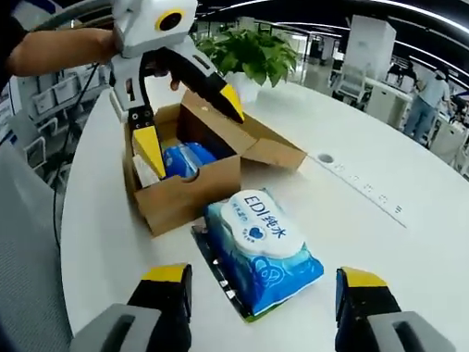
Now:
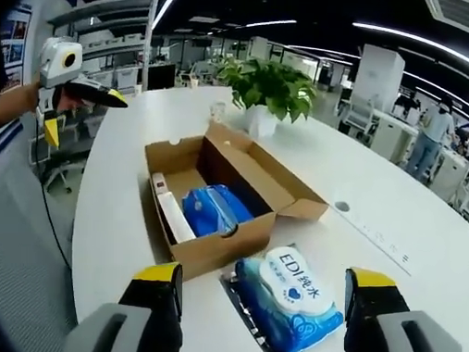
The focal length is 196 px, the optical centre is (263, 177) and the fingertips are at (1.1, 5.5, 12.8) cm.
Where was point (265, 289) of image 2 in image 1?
[227, 230]
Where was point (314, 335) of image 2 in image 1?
[284, 285]
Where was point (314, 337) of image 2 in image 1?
[284, 288]
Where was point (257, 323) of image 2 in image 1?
[227, 275]
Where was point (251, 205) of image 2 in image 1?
[219, 155]
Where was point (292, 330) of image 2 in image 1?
[255, 275]
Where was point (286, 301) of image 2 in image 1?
[245, 240]
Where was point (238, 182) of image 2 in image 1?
[210, 138]
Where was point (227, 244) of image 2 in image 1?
[191, 189]
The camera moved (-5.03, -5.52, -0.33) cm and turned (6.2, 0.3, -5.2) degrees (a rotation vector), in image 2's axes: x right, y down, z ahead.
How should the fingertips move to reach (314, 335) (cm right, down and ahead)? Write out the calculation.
In image 1: (284, 285)
Lens distortion: too large to triangulate
Depth by eye ≈ 16.5 cm
Right of the camera ≈ 5.9 cm
Down from the camera ≈ 18.3 cm
Offset = (right, down, depth) - fingertips = (5.9, 18.3, 16.5) - (1.1, 5.5, 12.8) = (4.8, 12.8, 3.7) cm
Would the fingertips close on that exact spot? no
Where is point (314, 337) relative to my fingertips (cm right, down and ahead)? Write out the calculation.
In image 1: (284, 288)
Lens distortion: too large to triangulate
Depth by eye ≈ 16.4 cm
Right of the camera ≈ 5.8 cm
Down from the camera ≈ 18.5 cm
Offset = (right, down, depth) - fingertips = (5.8, 18.5, 16.4) - (1.1, 5.5, 12.8) = (4.7, 13.0, 3.6) cm
Would the fingertips close on that exact spot? no
